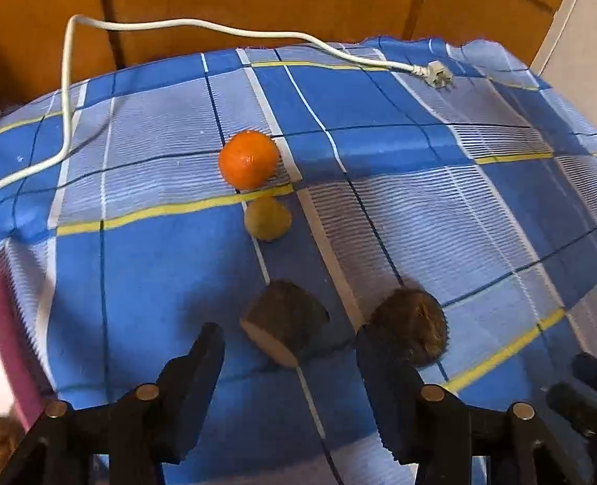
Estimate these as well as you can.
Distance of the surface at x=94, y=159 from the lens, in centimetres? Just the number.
20.4
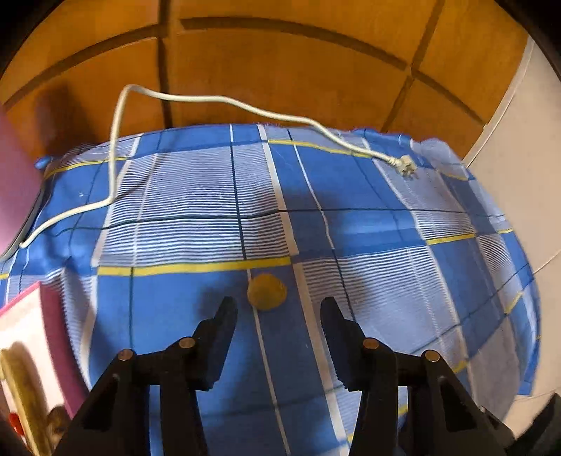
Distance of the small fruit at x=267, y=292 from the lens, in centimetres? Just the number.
14.0
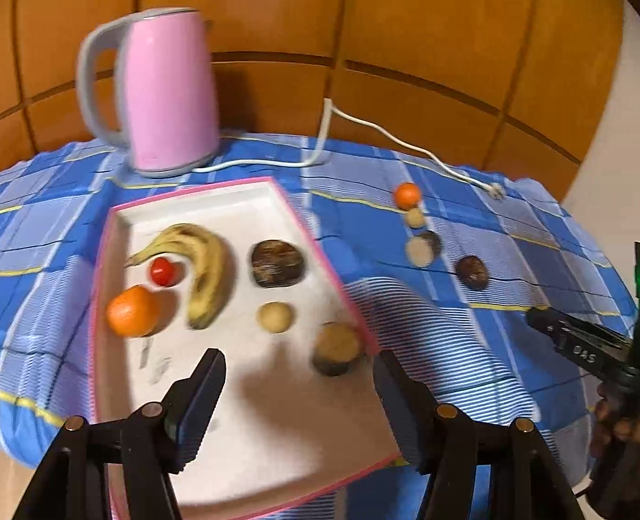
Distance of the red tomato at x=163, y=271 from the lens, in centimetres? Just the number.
20.8
